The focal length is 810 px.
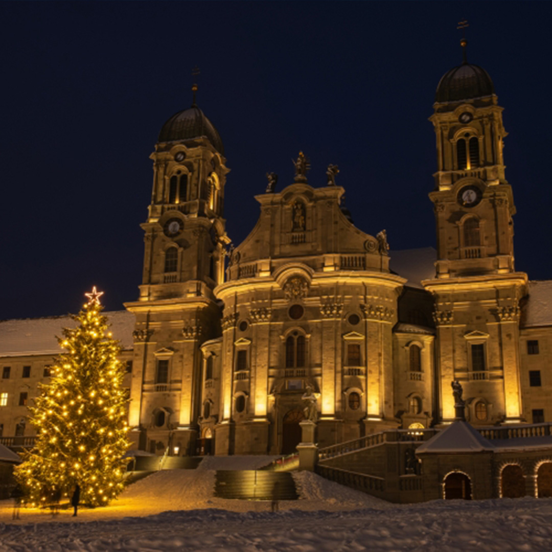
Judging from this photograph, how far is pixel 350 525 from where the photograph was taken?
2005 centimetres

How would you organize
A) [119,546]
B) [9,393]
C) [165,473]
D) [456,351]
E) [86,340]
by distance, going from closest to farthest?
[119,546], [86,340], [165,473], [456,351], [9,393]

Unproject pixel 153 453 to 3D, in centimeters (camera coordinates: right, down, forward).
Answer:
(-881, 1269, 5791)

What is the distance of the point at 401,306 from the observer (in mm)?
57750

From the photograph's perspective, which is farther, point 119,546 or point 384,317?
point 384,317

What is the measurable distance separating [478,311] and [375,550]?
125 feet

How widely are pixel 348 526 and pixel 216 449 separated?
119ft

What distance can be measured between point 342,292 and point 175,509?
24708 millimetres

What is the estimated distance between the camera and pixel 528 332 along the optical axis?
179 feet

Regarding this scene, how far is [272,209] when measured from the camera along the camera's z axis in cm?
5753

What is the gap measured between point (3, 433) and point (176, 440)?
18.8 m

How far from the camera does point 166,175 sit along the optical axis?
65.6 metres

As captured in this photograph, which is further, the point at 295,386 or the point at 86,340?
the point at 295,386

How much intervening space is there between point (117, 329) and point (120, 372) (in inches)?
1404

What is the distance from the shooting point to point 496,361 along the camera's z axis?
52031mm

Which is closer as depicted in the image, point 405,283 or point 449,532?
point 449,532

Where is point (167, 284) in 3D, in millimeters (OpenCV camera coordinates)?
(-8299, 687, 62031)

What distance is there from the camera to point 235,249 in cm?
5844

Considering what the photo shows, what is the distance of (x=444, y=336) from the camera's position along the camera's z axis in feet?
176

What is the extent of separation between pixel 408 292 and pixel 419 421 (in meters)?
9.79

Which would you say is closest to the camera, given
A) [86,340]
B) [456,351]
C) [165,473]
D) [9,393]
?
[86,340]

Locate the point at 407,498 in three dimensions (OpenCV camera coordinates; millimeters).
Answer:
(6490, 10976, 39844)

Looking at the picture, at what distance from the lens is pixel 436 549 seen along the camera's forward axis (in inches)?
681
